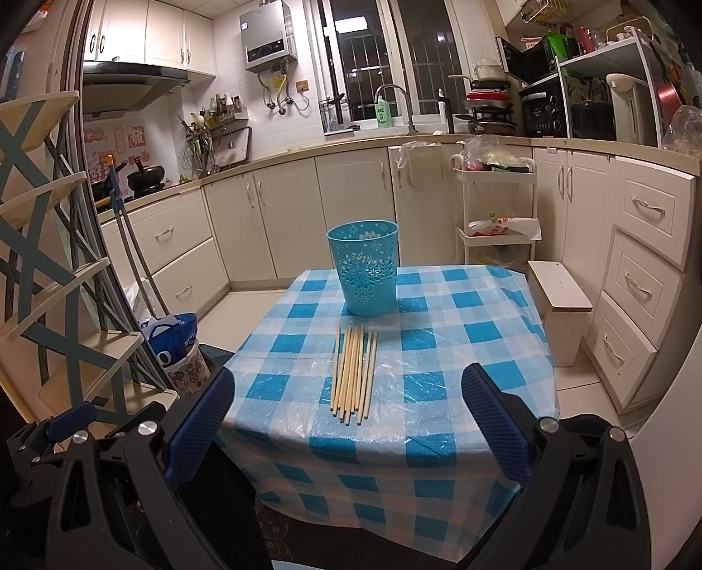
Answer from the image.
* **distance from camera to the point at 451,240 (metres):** 1.372
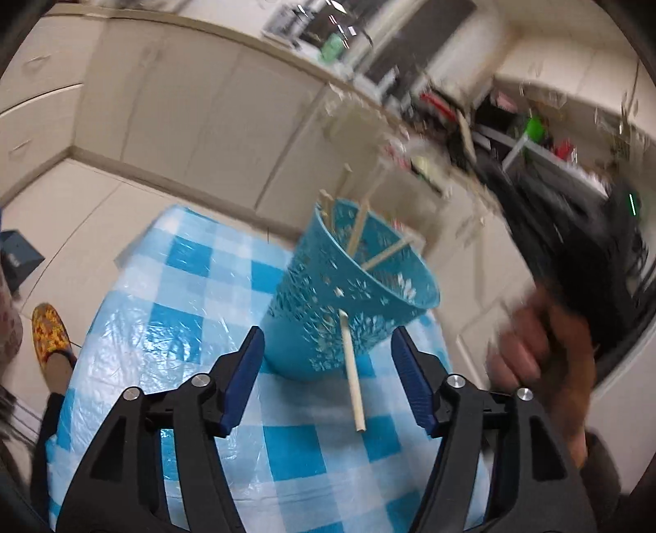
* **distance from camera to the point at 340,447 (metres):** 0.214
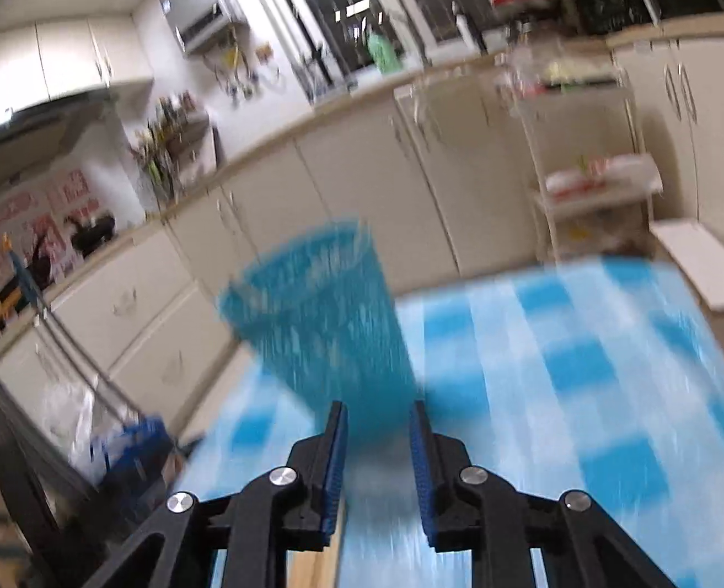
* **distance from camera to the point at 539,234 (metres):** 1.001
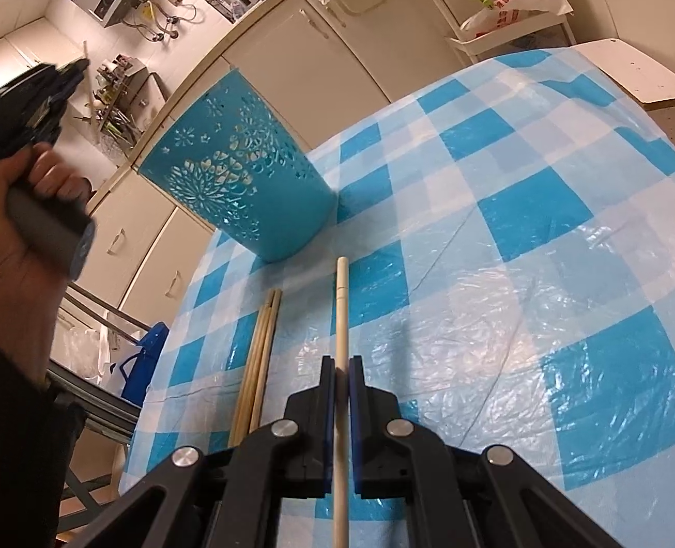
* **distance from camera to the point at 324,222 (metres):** 0.296
